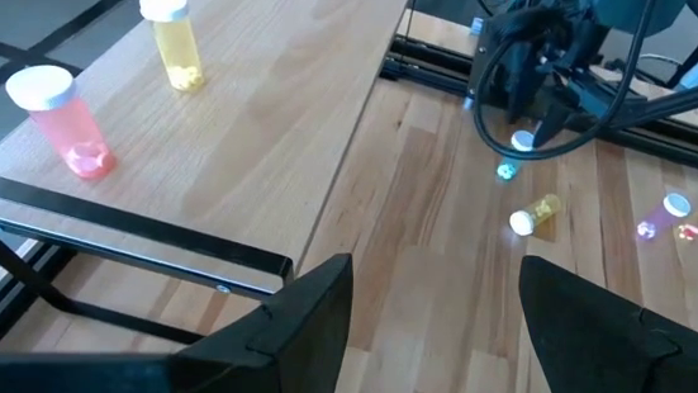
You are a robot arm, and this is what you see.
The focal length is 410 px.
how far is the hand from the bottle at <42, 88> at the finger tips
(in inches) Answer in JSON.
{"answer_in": 8.8}
